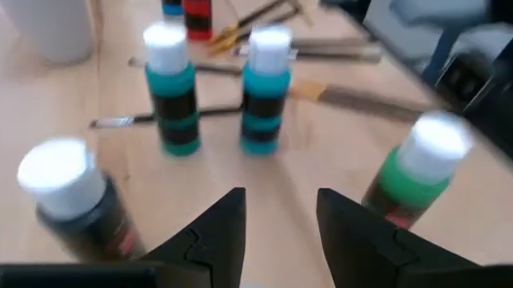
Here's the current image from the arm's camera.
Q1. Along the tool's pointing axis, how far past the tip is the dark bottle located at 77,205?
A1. 14 mm

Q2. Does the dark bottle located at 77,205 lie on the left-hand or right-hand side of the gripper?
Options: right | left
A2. left

